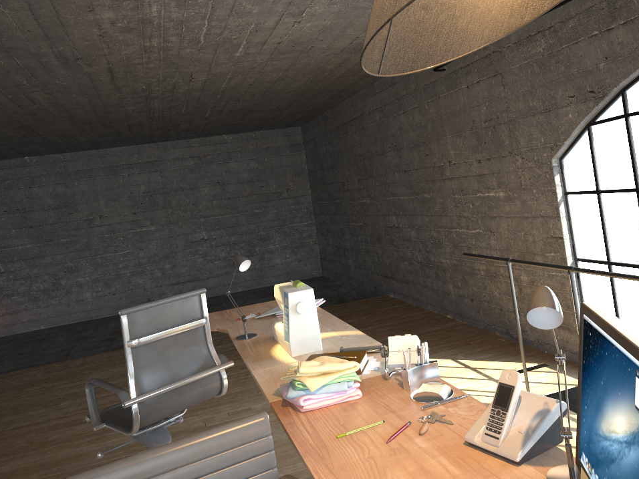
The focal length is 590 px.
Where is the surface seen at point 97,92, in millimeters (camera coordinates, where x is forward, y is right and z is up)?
(5055, -1928, 1277)

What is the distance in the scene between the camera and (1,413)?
16.1 feet

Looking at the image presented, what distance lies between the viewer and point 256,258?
9924 millimetres

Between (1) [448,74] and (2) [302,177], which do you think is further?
(2) [302,177]

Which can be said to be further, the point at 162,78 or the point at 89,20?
the point at 162,78

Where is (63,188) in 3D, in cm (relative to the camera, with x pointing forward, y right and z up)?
(909, -393, 79)

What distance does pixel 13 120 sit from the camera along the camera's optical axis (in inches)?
229

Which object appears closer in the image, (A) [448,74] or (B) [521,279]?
(B) [521,279]

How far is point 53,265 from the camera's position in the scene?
9.11 metres

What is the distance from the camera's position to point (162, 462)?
1.45 m

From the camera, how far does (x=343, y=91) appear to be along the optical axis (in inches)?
272

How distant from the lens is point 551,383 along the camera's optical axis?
3.77 m

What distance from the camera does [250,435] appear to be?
1550 millimetres

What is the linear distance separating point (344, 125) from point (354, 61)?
100 inches

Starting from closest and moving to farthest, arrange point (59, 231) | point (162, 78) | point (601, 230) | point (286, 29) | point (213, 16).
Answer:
point (213, 16), point (286, 29), point (162, 78), point (59, 231), point (601, 230)

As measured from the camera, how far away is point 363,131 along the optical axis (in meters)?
7.14

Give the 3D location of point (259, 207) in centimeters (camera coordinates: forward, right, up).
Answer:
(990, -100, 54)

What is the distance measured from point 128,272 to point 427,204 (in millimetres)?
5499

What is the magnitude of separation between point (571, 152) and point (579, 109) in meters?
25.3

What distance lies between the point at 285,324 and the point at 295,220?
24.8ft

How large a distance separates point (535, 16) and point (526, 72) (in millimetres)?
3140

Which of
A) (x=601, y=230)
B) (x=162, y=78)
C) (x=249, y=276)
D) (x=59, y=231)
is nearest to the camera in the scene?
(x=162, y=78)

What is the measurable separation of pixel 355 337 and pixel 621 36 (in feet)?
7.16
